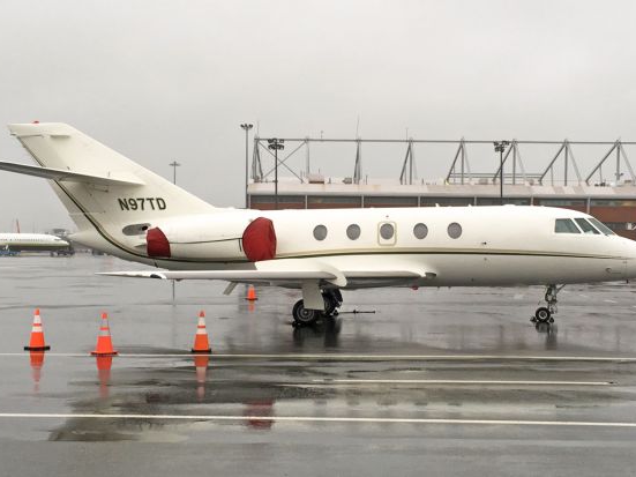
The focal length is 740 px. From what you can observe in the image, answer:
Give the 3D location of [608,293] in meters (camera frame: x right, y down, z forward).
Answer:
(11.52, 2.19, 29.15)

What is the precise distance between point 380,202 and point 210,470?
73.3m

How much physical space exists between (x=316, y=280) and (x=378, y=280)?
1626mm

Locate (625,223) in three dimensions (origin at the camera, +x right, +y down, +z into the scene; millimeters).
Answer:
(32882, -1606, 78828)

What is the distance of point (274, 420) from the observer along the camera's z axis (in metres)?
8.12

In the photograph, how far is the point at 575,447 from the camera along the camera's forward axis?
711 centimetres

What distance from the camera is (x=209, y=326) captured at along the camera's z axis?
17494mm

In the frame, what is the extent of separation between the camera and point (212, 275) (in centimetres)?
1594

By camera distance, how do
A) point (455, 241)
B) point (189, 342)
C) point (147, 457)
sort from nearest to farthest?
point (147, 457) < point (189, 342) < point (455, 241)

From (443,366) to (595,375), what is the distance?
2266 millimetres

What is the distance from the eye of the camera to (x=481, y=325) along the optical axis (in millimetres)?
17806

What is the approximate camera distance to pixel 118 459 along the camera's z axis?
22.0ft

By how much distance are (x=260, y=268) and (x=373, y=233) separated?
2916mm

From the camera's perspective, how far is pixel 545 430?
7.74 metres

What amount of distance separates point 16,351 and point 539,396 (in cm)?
917

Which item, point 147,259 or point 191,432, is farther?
point 147,259

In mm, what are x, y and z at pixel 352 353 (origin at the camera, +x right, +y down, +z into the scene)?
(622, 2073, 13205)

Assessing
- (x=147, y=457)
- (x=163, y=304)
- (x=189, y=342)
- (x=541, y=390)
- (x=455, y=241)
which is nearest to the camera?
(x=147, y=457)

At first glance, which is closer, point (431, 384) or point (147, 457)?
point (147, 457)

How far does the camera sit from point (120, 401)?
912 centimetres

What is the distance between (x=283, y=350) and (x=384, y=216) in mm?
5643

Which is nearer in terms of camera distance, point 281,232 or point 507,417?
point 507,417

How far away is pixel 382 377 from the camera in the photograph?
10823 millimetres
